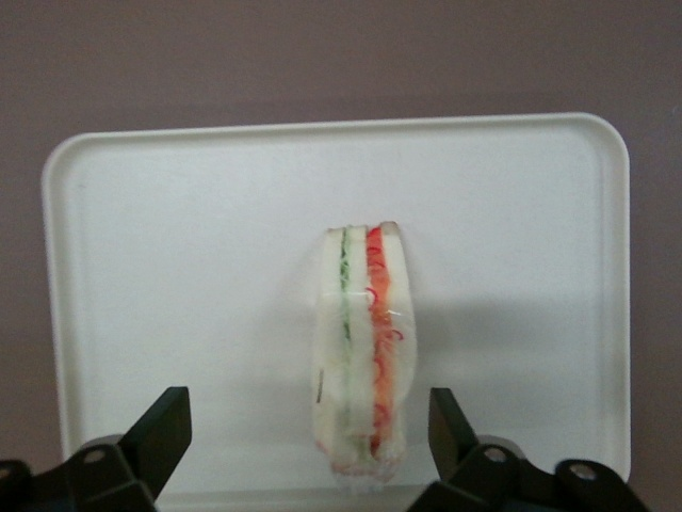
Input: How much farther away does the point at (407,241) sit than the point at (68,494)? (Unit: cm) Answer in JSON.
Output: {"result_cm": 18.2}
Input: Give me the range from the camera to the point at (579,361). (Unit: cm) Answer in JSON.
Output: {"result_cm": 27.8}
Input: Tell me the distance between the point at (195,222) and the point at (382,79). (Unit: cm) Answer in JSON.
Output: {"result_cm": 15.5}
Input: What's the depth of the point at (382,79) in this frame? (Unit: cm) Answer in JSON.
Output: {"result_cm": 27.0}
